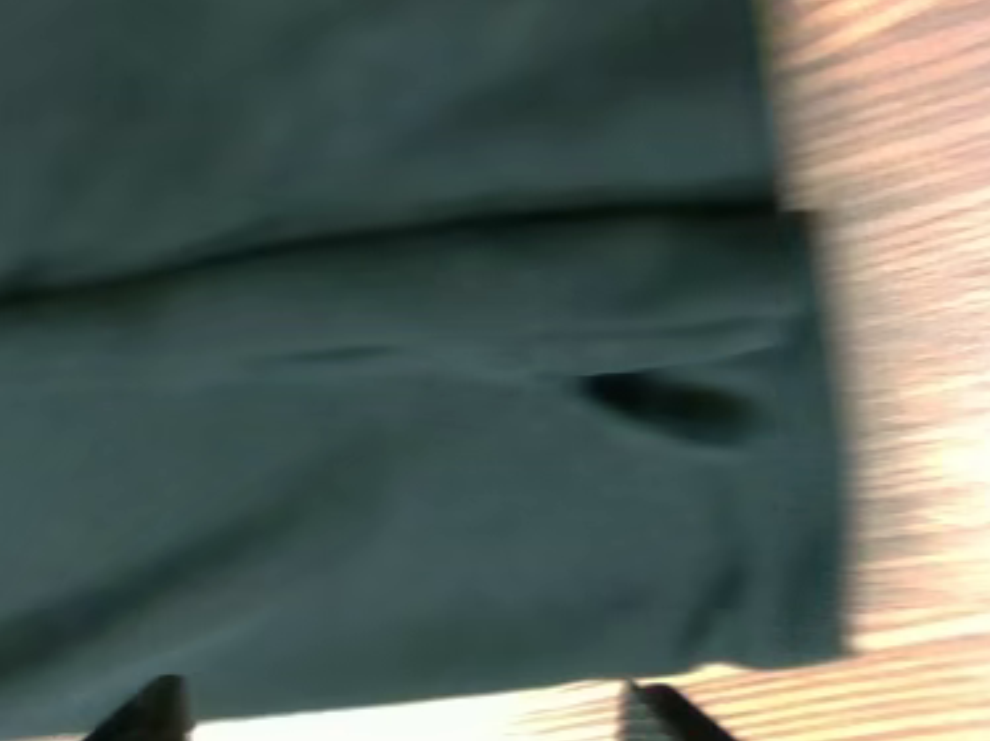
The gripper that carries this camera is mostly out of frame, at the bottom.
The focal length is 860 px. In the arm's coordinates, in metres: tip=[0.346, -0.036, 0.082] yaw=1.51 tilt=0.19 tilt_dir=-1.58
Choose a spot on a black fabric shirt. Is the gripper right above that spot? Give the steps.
Black fabric shirt: at (207, 329)
Where the gripper would land: (516, 386)
Error right in the picture ≈ -0.067 m
Error up in the picture ≈ 0.008 m
Picture right, in the arm's axes = (cos(yaw), sin(yaw)) = (cos(1.51), sin(1.51)) = (0.061, 0.998)
Picture up, in the arm's axes = (-sin(yaw), cos(yaw)) = (-0.998, 0.061)
Move = error right * picture right + error up * picture up = -0.067 * (0.061, 0.998) + 0.008 * (-0.998, 0.061) = (-0.012, -0.066) m
New position = tip + move = (0.346, -0.036) + (-0.012, -0.066) = (0.334, -0.102) m
Distance to move = sqrt((-0.012)^2 + (-0.066)^2) = 0.067 m
Lined up (within 0.02 m)? 0.067 >= 0.02, so no
